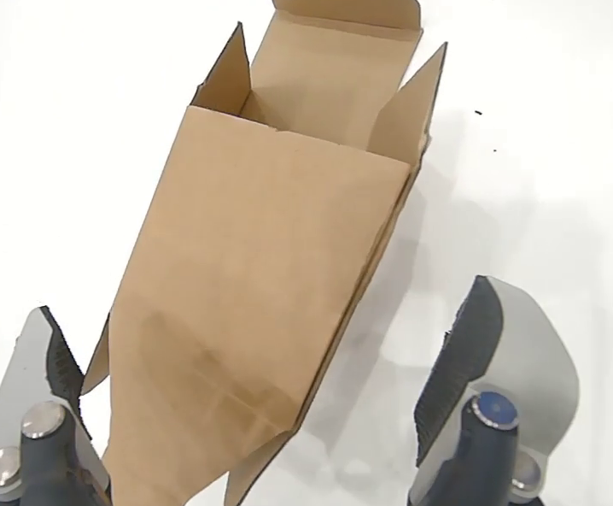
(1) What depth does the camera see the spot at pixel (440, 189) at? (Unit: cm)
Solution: 18 centimetres
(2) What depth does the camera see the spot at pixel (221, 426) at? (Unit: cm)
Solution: 12 centimetres
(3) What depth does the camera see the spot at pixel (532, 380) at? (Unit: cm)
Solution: 8 centimetres
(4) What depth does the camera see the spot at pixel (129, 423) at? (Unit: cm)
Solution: 14 centimetres
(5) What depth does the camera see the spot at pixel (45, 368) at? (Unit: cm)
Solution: 9 centimetres
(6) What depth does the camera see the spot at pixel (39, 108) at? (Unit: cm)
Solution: 30 centimetres
